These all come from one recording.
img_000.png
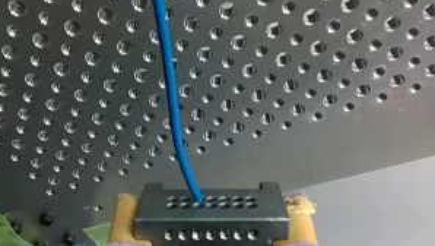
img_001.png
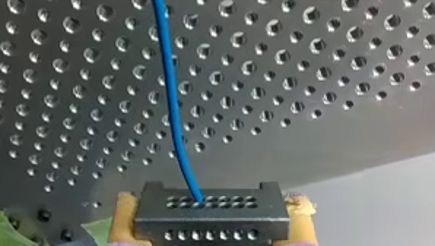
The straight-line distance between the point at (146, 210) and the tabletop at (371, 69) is 0.19 m.
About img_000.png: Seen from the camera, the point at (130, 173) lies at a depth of 0.31 m.
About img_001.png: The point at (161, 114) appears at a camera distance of 0.28 m.
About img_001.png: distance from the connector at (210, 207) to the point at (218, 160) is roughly 0.19 m
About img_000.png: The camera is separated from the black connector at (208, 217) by 0.11 m.
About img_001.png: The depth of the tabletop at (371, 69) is 0.26 m.
